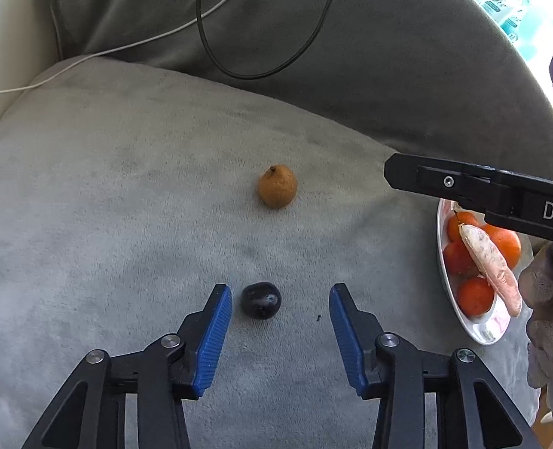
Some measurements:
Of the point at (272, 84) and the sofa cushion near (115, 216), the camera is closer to the sofa cushion near (115, 216).
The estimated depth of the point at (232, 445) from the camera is 115 mm.
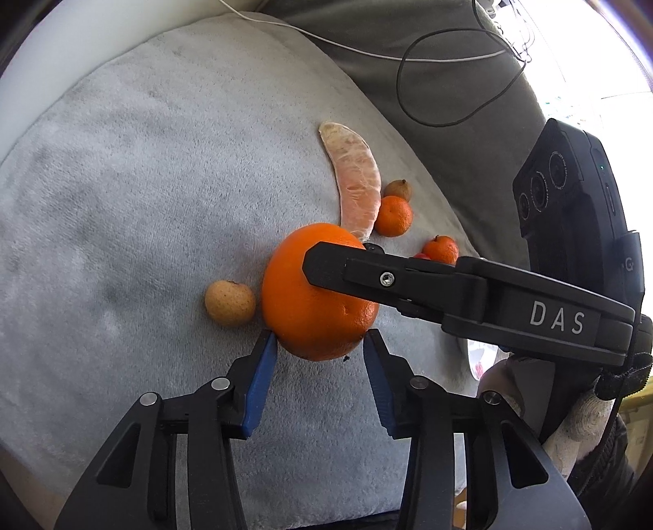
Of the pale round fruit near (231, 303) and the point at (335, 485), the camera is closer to the pale round fruit near (231, 303).
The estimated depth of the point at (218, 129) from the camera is 141 mm.
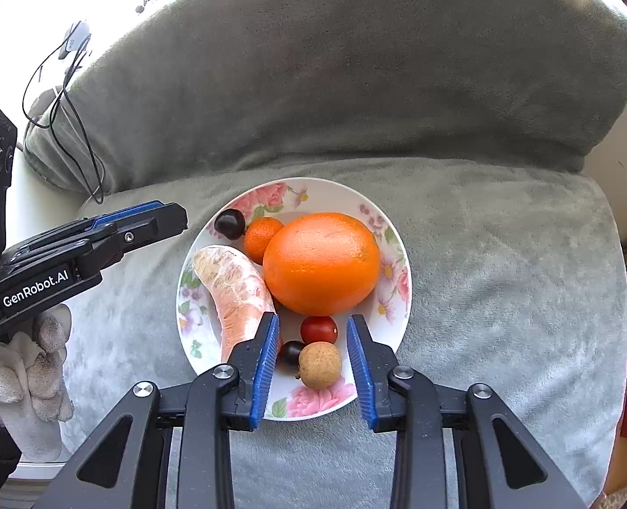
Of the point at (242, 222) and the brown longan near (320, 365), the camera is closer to the brown longan near (320, 365).
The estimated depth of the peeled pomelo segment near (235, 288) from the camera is 162 mm.
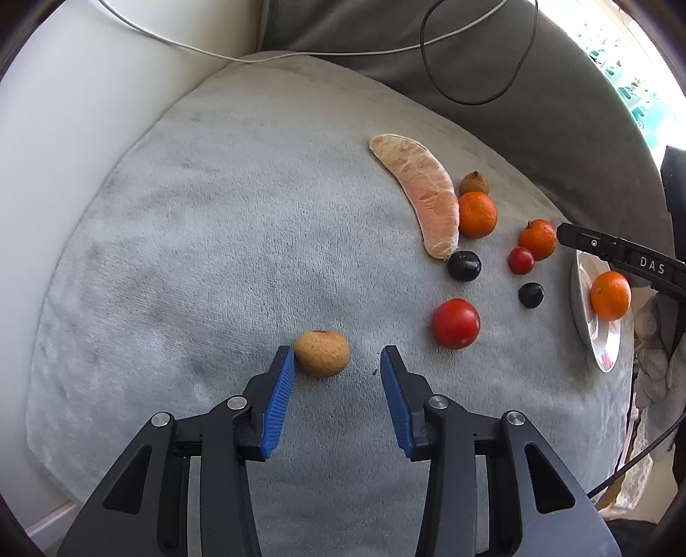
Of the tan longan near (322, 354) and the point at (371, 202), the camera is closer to the tan longan near (322, 354).
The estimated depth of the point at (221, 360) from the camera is 125 mm.
